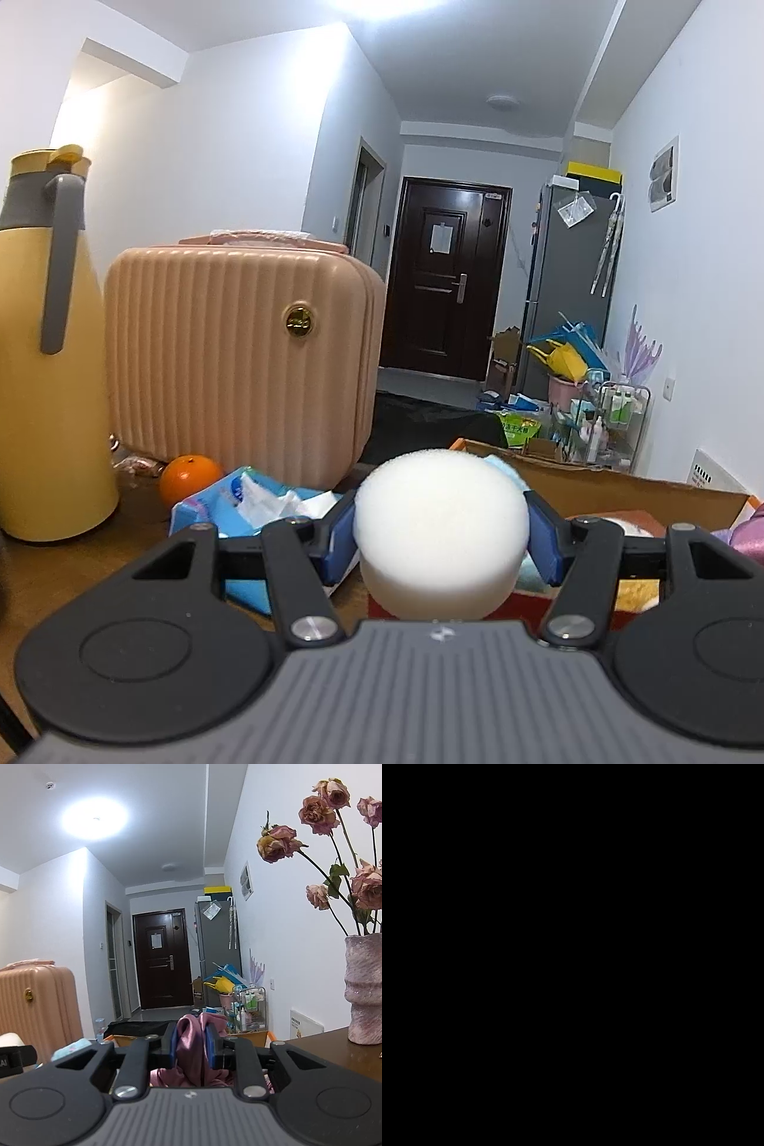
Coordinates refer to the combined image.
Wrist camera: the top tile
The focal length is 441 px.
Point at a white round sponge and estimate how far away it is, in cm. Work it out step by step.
Position in the image: (441, 523)
Edge pixels: (354, 535), (529, 535)
Size in the image = 529 - 354 = 175 px
True size ~ 5.0 cm
Distance from the camera = focal length * true size / size in the image = 441 * 5.0 / 175 = 12.6 cm
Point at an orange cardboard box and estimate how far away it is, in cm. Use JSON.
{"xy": [653, 494], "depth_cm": 41.2}
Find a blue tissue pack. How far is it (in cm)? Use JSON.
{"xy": [253, 506], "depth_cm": 28.8}
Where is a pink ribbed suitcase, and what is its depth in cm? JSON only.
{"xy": [235, 353], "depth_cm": 36.9}
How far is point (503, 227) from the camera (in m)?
4.403
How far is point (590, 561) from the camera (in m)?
0.082
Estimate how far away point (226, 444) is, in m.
0.391
